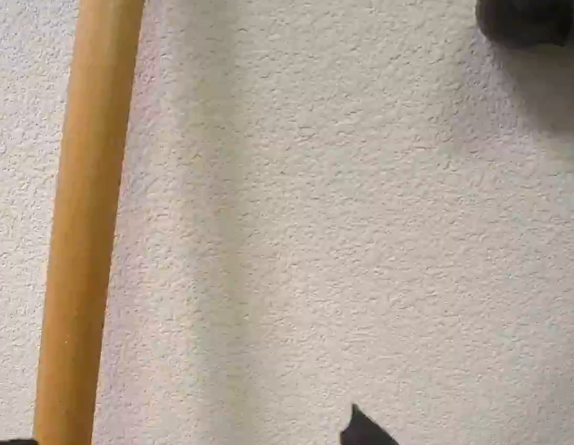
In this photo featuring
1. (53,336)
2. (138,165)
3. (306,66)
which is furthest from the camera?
(138,165)

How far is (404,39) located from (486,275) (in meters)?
0.130

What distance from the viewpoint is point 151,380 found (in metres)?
0.328

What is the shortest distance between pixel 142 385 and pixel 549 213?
10.44 inches

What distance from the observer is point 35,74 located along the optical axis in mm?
306

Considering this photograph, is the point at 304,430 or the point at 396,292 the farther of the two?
the point at 304,430

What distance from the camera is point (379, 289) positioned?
29.9 cm

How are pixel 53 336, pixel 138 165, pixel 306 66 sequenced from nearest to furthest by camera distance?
1. pixel 53 336
2. pixel 306 66
3. pixel 138 165

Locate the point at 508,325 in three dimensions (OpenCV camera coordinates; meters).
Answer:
(0.125, 0.055, 0.292)

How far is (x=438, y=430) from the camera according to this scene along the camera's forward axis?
1.005 feet

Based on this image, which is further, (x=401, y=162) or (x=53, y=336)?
(x=401, y=162)

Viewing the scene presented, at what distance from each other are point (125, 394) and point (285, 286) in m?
0.140

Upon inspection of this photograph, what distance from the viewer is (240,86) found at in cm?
29.2

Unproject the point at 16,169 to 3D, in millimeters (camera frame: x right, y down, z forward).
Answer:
(-175, -40, 318)

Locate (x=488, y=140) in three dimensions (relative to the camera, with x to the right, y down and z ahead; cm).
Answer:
(10.4, -4.3, 28.0)

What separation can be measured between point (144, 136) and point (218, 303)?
0.111m

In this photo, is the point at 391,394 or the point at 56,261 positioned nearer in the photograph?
the point at 56,261

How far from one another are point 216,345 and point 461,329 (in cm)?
14.5

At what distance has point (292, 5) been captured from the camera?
28.3cm

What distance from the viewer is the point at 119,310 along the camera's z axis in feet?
1.061

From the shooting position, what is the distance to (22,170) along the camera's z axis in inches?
12.51

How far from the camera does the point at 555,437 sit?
0.297 metres

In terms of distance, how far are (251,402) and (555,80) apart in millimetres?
248
